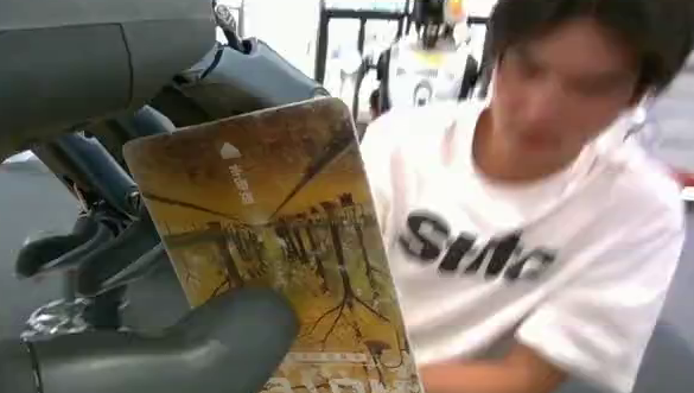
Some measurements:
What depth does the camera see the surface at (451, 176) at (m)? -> 0.72 m
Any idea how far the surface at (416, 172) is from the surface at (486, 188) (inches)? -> 4 in
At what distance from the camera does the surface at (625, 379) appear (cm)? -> 65 cm
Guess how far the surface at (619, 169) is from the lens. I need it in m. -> 0.67 m
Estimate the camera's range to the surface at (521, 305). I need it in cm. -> 71 cm
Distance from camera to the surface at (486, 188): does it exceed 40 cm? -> yes
